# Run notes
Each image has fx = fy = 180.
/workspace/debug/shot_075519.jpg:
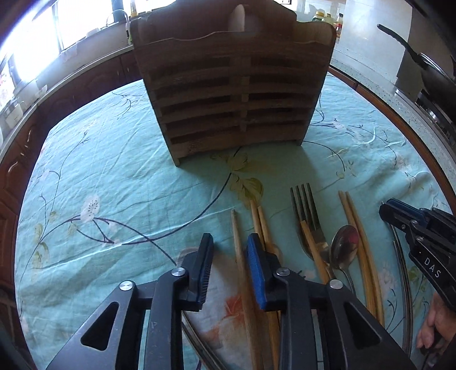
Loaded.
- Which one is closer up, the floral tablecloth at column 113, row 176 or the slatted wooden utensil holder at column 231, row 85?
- the slatted wooden utensil holder
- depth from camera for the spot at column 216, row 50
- approx. 6.9 centimeters
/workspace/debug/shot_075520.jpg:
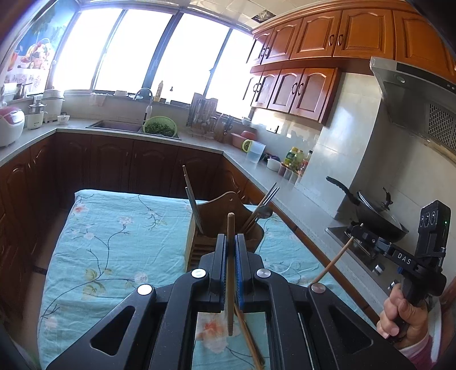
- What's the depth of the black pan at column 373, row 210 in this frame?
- approx. 53.6 centimeters
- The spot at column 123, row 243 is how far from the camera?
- approx. 36.1 centimeters
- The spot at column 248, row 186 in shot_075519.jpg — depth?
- approx. 13.9 centimeters
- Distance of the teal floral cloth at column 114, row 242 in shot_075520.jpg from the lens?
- approx. 35.2 centimeters
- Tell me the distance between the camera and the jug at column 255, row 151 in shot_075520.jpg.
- approx. 138.0 centimeters
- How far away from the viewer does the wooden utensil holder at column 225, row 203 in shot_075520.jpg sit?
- approx. 38.0 centimeters
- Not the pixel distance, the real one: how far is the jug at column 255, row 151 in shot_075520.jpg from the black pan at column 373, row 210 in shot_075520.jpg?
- approx. 101.3 centimeters
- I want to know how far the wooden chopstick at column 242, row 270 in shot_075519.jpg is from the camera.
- approx. 10.4 centimeters
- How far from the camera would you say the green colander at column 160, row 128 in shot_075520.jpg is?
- approx. 137.2 centimeters
